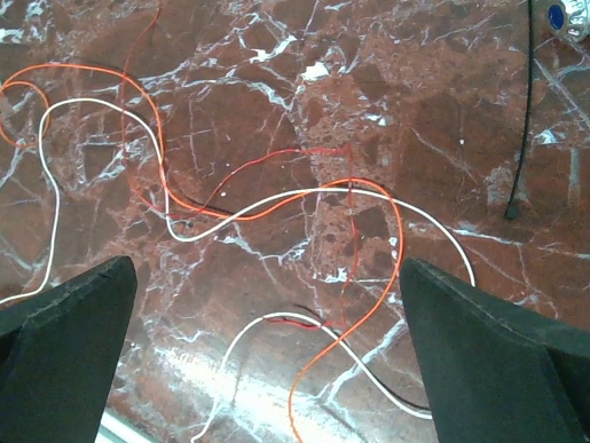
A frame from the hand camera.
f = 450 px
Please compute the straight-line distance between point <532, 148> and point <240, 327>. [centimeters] 24.2 centimetres
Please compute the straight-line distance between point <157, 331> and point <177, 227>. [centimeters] 8.8 centimetres
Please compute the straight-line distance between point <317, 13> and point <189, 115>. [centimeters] 13.7 centimetres
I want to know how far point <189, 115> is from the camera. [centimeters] 38.8 centimetres
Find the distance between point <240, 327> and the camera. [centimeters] 34.8 centimetres
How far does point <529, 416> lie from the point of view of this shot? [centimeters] 7.9 centimetres
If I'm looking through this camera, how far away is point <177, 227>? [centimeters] 37.7 centimetres
